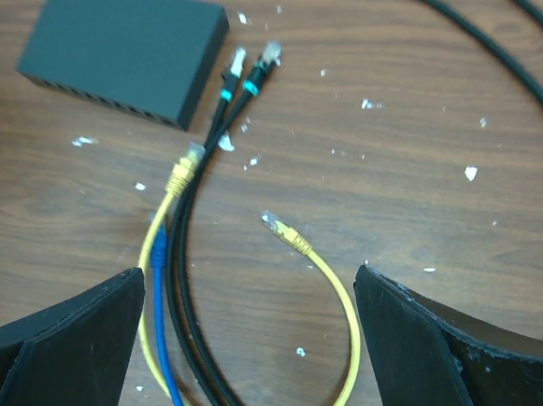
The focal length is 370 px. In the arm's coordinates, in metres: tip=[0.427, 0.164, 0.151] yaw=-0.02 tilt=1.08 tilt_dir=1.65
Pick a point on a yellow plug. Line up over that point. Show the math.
Yellow plug: at (288, 233)
Spot straight below the gripper: (280, 286)
Gap right in the picture ≈ 0.007 m
Gap up in the picture ≈ 0.037 m
Picture right, in the arm's axes = (cos(yaw), sin(yaw)) = (cos(-0.02), sin(-0.02)) = (1.000, -0.020)
Picture up, in the arm's axes = (-sin(yaw), cos(yaw)) = (0.020, 1.000)
Move = gap right × picture right + gap up × picture up = 0.007 × (1.000, -0.020) + 0.037 × (0.020, 1.000) = (0.008, 0.037) m
Target = tip + move = (0.427, 0.164) + (0.008, 0.037) = (0.435, 0.201) m
Length of the move = √(0.008² + 0.037²) = 0.038 m
Lined up to begin with (within 0.02 m)? 0.038 ≥ 0.02, so no
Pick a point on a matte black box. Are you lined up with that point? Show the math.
Matte black box: at (136, 56)
Spot straight below the gripper: (280, 286)
Gap right in the picture ≈ -0.110 m
Gap up in the picture ≈ 0.181 m
Picture right, in the arm's axes = (cos(yaw), sin(yaw)) = (cos(-0.02), sin(-0.02)) = (1.000, -0.020)
Picture up, in the arm's axes = (-sin(yaw), cos(yaw)) = (0.020, 1.000)
Move = gap right × picture right + gap up × picture up = -0.110 × (1.000, -0.020) + 0.181 × (0.020, 1.000) = (-0.106, 0.183) m
Target = tip + move = (0.427, 0.164) + (-0.106, 0.183) = (0.321, 0.347) m
Length of the move = √((-0.106)² + 0.183²) = 0.211 m
Lined up (within 0.02 m)? 0.211 ≥ 0.02, so no
